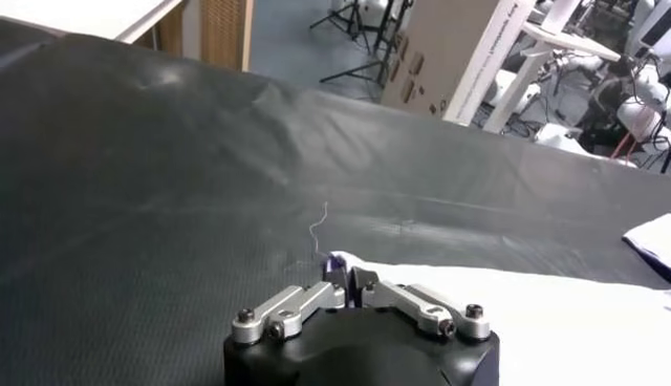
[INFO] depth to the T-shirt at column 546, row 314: 26 cm
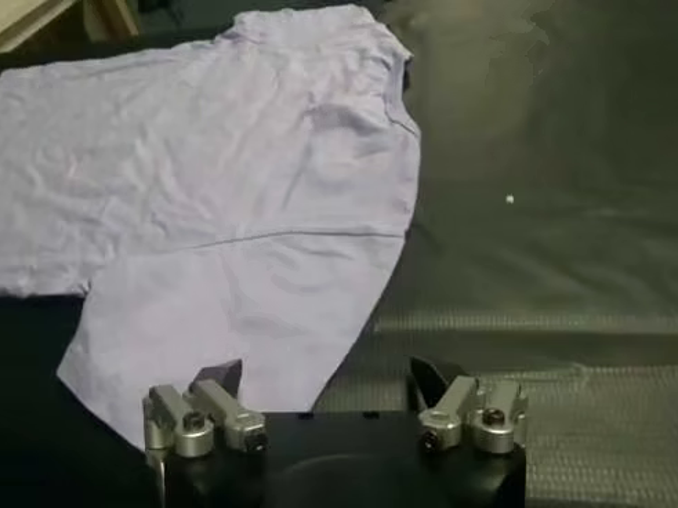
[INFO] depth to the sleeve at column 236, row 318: 27 cm
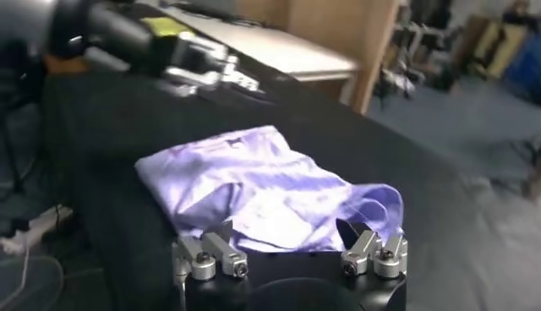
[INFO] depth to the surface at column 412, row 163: 52 cm
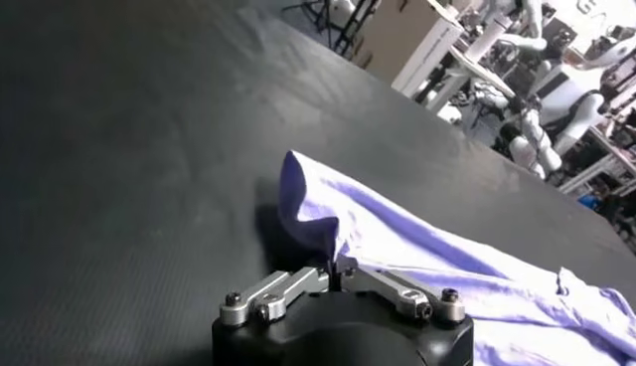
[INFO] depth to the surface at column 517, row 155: 201 cm
